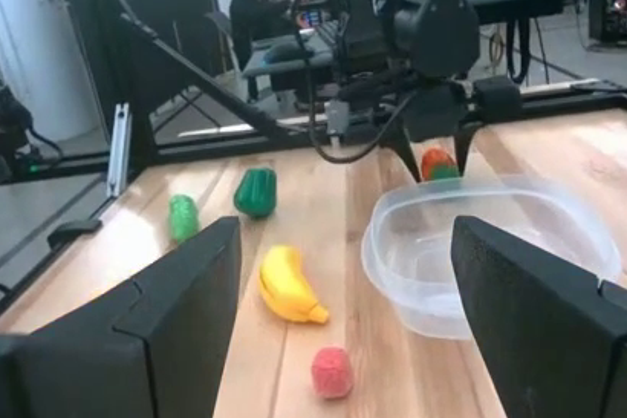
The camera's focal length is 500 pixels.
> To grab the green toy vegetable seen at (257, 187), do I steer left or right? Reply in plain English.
For the green toy vegetable seen at (257, 187), it's left.
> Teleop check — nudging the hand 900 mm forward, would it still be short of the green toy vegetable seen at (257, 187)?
no
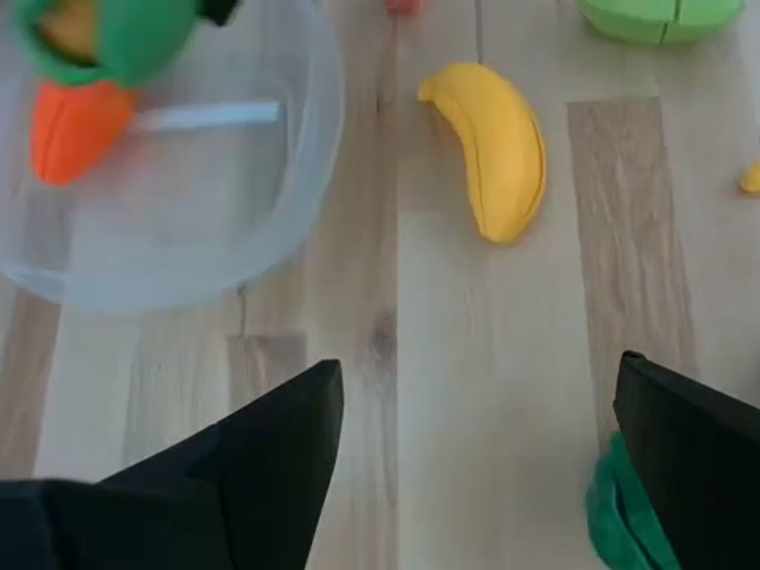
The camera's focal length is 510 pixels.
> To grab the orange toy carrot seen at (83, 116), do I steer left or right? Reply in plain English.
For the orange toy carrot seen at (83, 116), it's left.
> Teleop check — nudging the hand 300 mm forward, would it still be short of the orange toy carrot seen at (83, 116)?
no
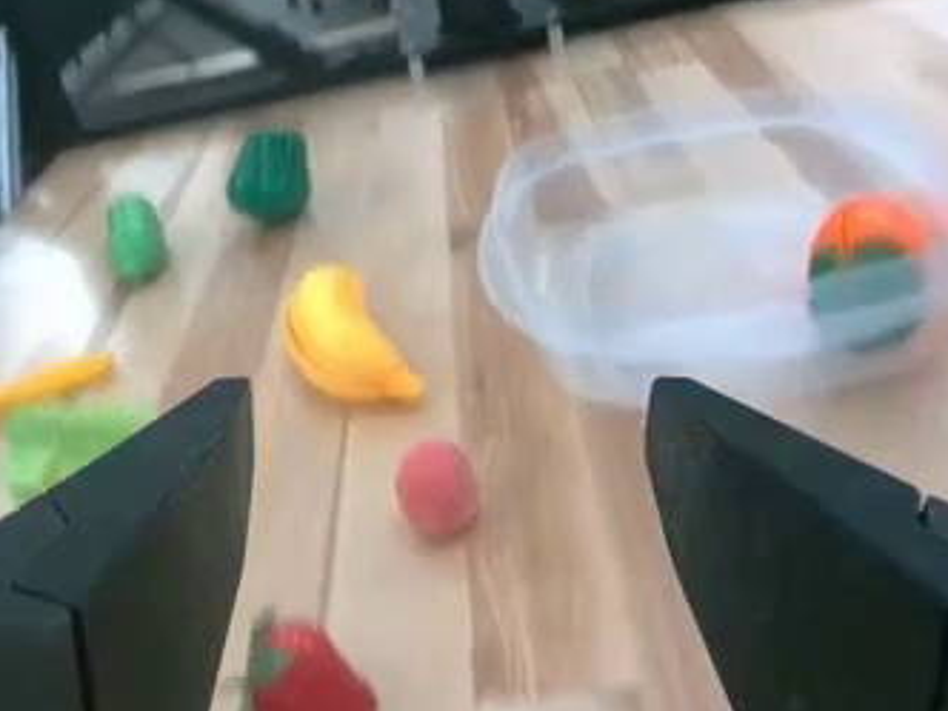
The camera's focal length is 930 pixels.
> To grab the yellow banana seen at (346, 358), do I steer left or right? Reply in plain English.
For the yellow banana seen at (346, 358), it's left.
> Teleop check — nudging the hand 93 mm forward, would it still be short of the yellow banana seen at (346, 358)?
yes
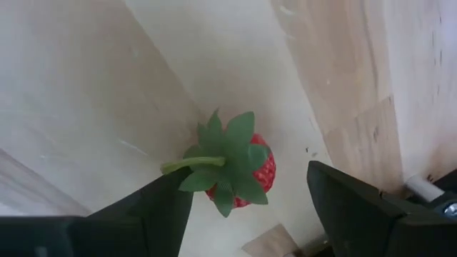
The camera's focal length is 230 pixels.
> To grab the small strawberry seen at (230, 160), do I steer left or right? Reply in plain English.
For the small strawberry seen at (230, 160), it's left.
